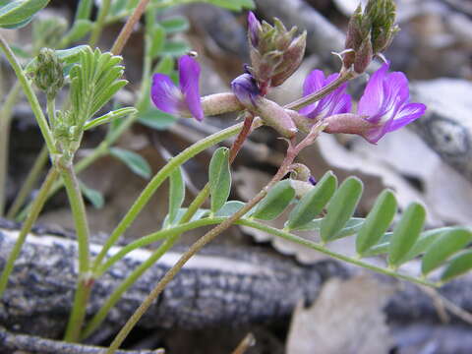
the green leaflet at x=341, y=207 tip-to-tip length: 10 millimetres
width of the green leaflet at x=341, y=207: 4 millimetres
